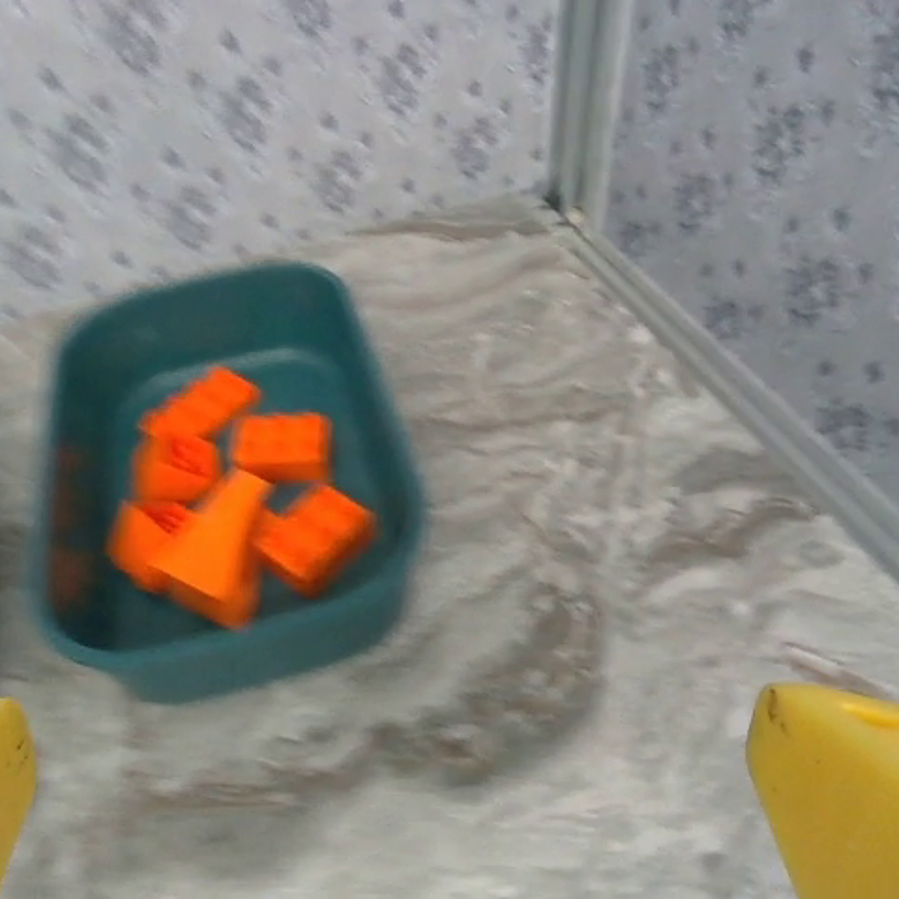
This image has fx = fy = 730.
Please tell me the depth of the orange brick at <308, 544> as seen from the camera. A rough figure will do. Estimated at 34 centimeters.
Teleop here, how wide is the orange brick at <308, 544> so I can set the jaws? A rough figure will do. Around 5 centimeters, I'd say.
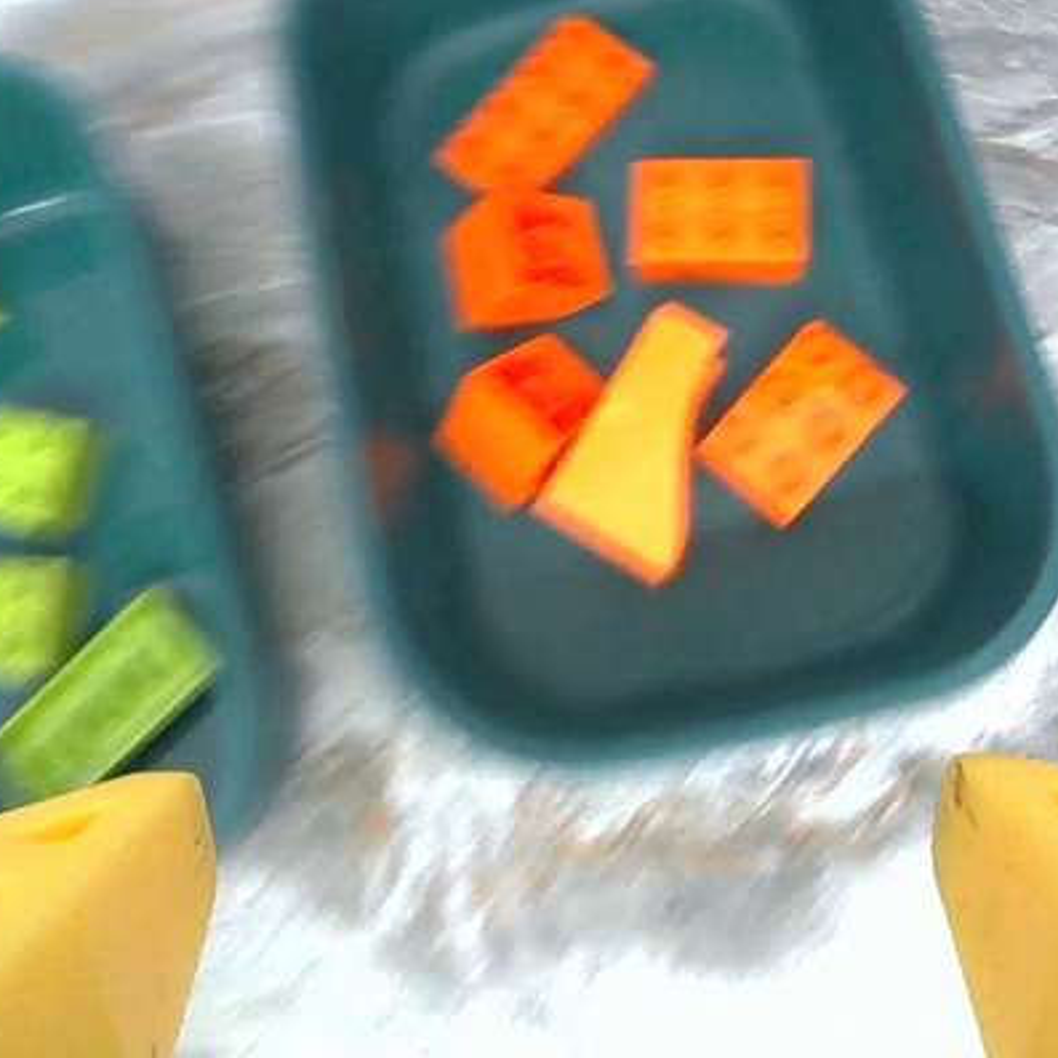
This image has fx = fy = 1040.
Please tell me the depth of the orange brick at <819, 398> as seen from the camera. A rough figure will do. Estimated at 28 centimeters.
